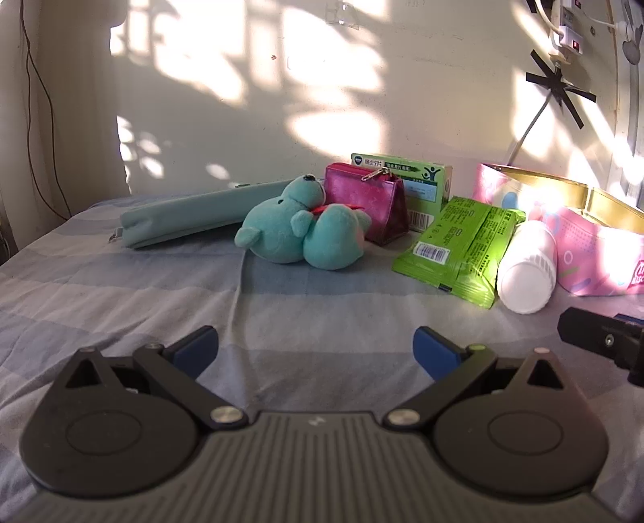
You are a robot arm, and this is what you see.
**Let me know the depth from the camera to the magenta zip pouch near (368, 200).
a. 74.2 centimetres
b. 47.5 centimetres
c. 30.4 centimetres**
c

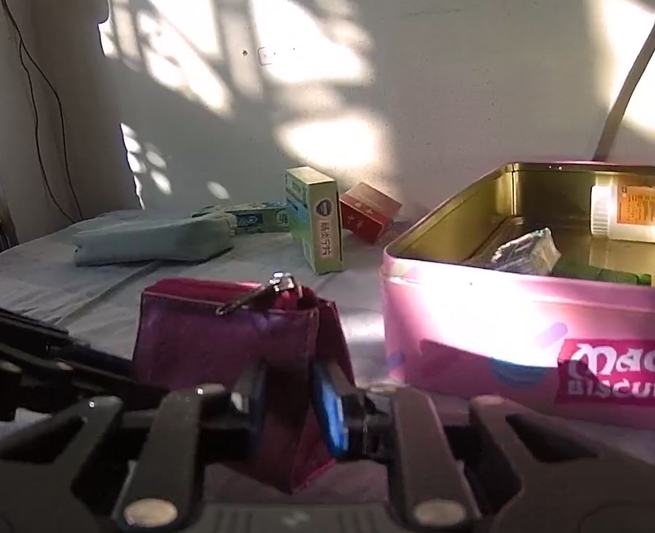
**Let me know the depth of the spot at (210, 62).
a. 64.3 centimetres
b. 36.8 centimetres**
a

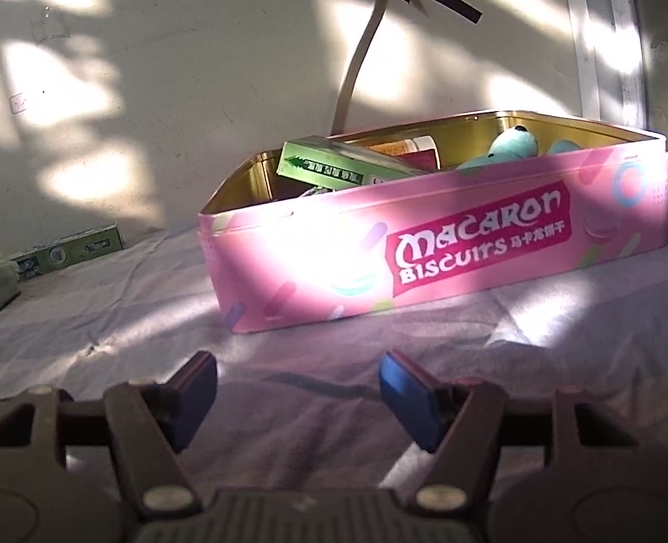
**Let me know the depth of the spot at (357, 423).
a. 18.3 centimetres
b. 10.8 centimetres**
a

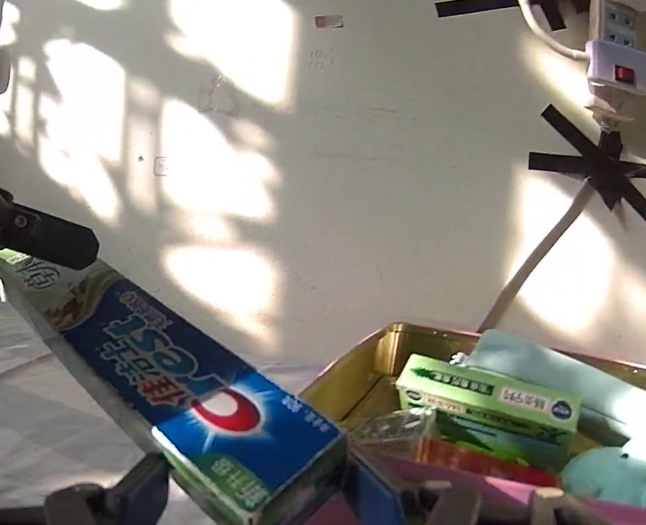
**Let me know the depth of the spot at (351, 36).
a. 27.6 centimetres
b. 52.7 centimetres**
b

